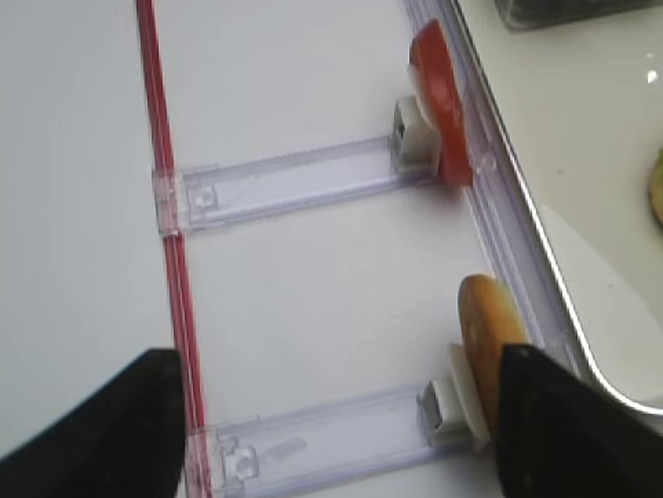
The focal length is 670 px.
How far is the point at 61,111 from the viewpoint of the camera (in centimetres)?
39.8

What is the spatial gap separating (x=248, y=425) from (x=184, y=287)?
79 millimetres

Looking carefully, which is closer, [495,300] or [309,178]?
[495,300]

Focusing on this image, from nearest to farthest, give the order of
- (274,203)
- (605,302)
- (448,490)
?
(448,490)
(605,302)
(274,203)

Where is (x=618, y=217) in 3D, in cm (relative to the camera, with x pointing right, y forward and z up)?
(15.2, 35.7, 1.7)

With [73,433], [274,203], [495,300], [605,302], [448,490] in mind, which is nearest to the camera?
[73,433]

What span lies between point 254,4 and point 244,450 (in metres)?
0.270

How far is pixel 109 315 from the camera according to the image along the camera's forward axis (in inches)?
13.63

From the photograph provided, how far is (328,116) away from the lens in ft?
1.282

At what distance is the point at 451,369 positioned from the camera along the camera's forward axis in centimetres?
28.0

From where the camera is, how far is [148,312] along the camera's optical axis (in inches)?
13.62

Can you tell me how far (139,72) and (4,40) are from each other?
0.090 metres

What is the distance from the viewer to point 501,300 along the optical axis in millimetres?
252

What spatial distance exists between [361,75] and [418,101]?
86mm

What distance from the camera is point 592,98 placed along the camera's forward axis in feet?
1.272

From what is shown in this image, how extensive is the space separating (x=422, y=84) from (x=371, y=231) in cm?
8.1

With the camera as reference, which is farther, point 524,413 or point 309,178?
point 309,178

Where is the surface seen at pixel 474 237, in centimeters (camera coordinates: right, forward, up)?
(7.6, 35.7, 0.6)

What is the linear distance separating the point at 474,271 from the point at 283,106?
147 millimetres

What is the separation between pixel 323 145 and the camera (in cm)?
38.3

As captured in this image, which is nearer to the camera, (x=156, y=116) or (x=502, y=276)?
(x=502, y=276)

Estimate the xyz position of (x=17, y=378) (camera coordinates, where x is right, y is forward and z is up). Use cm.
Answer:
(-15.4, 33.5, -6.3)

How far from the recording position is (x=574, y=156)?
373 millimetres
